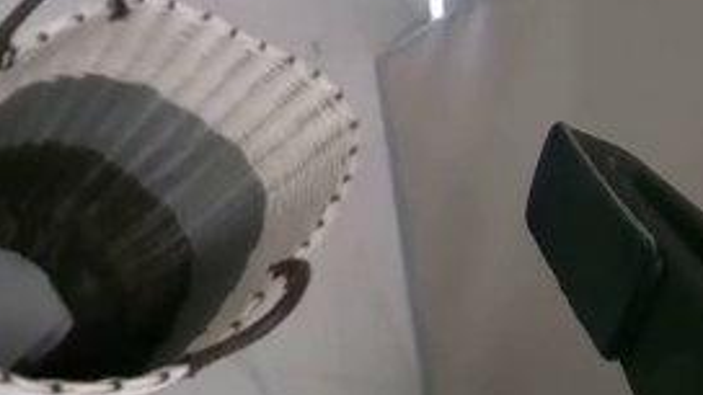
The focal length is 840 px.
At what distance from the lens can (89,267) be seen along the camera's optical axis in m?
1.045

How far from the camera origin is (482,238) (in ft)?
4.464

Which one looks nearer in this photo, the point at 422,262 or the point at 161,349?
the point at 161,349

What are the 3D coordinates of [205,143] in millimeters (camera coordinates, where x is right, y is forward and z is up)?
(-168, 951, 63)

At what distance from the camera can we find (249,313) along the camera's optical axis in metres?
0.686

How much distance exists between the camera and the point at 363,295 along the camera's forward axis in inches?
54.25

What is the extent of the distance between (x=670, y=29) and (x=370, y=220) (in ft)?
1.708

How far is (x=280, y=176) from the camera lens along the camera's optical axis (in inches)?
36.85

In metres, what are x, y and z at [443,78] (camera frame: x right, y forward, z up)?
(0.149, 1.483, 0.203)

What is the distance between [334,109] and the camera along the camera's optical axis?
87.9 cm

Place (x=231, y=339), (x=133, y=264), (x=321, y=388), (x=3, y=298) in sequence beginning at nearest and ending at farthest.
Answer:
(x=231, y=339)
(x=3, y=298)
(x=133, y=264)
(x=321, y=388)

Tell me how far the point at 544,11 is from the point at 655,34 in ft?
0.628

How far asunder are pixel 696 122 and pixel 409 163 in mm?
470

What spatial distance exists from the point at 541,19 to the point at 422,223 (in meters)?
0.370

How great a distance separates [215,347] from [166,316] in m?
0.366

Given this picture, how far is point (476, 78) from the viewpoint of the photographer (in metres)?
1.430

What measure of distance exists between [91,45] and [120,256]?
357mm

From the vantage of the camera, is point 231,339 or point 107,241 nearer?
point 231,339

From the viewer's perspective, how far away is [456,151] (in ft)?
4.682

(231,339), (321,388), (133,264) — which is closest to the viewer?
(231,339)

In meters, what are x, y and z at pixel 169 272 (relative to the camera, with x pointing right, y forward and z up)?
(-0.229, 1.037, -0.095)

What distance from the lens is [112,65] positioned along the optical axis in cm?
84.2

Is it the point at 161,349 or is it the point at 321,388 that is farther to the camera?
the point at 321,388
